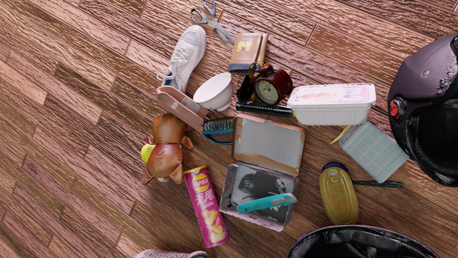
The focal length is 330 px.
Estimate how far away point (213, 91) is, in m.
0.83
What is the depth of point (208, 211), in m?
0.86
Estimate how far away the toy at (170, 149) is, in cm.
89.6
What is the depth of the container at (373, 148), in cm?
71.2
